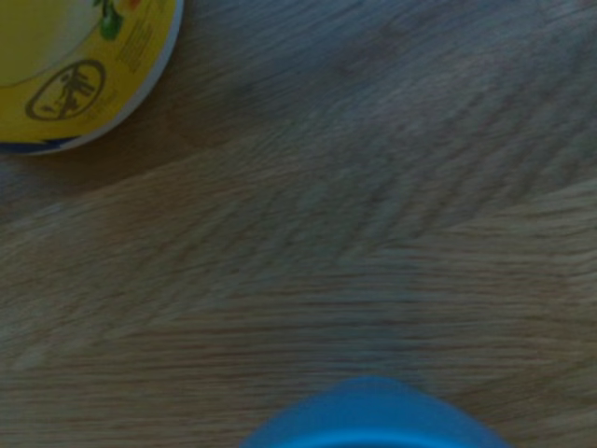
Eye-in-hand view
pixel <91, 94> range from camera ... 16.7 centimetres
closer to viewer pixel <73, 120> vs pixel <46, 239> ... pixel <73, 120>
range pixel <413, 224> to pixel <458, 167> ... 2.4 centimetres
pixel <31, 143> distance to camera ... 17.5 centimetres
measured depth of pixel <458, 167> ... 18.7 centimetres
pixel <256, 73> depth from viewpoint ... 19.4 centimetres
